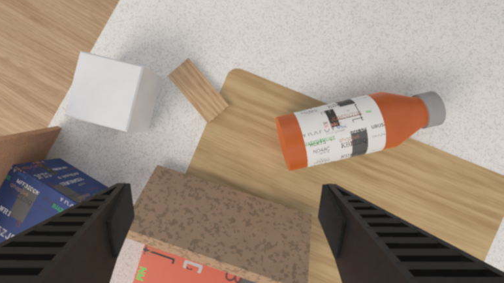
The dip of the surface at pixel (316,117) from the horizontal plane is 41 degrees.
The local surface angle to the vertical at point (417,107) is 61 degrees.
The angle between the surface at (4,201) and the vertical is 90 degrees.
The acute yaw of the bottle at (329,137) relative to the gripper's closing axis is 14 degrees.
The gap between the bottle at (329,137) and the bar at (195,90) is 0.047 m.
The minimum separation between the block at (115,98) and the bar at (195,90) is 0.007 m.
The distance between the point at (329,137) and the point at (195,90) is 0.131 m.
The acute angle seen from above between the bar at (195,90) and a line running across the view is 50 degrees.
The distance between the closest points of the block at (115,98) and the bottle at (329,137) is 0.116 m.
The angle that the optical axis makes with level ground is 88 degrees.
